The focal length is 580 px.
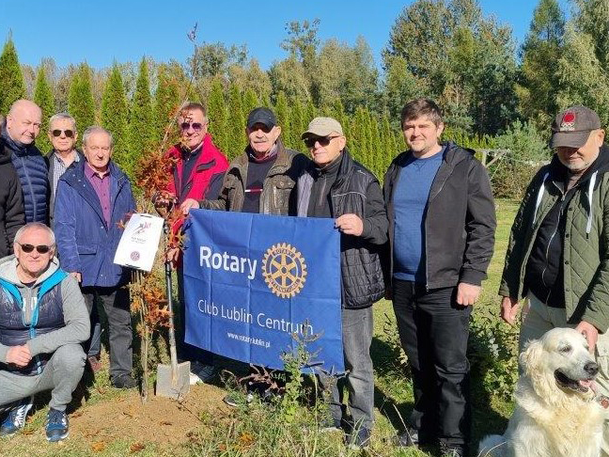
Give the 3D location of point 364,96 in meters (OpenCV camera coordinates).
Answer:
(5.02, -11.30, 50.39)

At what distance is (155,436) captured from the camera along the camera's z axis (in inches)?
167

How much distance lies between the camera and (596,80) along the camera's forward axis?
34.3 metres

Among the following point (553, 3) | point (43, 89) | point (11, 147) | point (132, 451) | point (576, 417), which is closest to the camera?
point (576, 417)

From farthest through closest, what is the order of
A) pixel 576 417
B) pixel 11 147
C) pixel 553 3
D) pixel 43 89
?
pixel 553 3
pixel 43 89
pixel 11 147
pixel 576 417

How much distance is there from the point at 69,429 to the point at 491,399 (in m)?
3.56

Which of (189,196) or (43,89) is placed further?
(43,89)

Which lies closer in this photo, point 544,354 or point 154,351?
point 544,354

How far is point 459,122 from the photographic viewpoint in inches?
1824

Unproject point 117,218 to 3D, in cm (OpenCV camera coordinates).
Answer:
(-166, -9, 501)

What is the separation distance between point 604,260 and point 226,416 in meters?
2.63

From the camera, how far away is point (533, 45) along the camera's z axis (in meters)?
41.6

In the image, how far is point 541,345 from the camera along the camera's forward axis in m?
3.27

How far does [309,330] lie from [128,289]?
1997mm

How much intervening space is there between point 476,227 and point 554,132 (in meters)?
0.75

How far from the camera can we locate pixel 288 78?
5072cm

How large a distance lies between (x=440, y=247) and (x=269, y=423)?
1561 mm

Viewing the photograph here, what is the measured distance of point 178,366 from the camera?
4.81m

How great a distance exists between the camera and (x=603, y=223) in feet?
11.0

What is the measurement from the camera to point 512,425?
3.49 m

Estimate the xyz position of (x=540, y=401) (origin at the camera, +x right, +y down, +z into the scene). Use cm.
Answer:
(129, 94, 328)

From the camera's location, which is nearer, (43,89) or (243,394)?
(243,394)

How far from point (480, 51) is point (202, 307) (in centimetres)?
4948
